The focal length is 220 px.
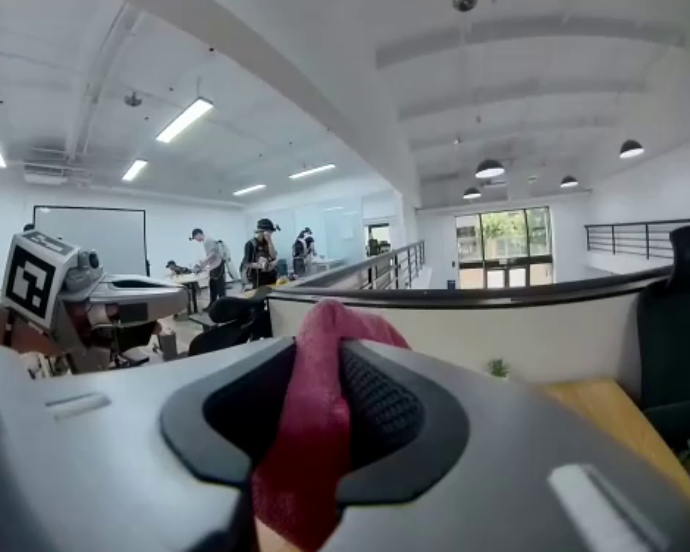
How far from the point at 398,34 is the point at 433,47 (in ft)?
1.833

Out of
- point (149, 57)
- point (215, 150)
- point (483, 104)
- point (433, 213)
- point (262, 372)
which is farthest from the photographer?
point (433, 213)

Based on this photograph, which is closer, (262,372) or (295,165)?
(262,372)

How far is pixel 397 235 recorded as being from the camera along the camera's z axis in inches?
209.70

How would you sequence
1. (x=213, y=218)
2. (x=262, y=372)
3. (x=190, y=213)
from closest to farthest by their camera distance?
1. (x=262, y=372)
2. (x=190, y=213)
3. (x=213, y=218)

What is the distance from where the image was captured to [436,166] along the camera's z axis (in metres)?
5.469

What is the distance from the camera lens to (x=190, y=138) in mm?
3211

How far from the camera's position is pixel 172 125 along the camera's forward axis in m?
1.857

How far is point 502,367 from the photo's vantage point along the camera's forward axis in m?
0.569

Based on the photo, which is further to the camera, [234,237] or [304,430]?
[234,237]

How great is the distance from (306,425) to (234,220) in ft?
21.287

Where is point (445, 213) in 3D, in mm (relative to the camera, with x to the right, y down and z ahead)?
(3180, -1852, 6470)

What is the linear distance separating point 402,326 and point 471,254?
6.890 m

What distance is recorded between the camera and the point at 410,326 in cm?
69.1

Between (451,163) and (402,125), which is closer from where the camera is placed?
(402,125)

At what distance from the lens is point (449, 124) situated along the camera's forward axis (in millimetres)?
3664

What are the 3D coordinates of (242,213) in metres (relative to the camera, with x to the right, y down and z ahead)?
(-2.927, -1.732, 5.719)

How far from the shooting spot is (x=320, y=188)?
5525 millimetres

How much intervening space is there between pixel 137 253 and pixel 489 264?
26.445 ft

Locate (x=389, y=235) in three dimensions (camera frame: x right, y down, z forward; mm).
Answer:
(1119, -977, 5375)

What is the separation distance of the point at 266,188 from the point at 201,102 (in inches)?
163.63

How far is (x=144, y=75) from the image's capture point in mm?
1415

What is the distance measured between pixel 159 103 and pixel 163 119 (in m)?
0.448
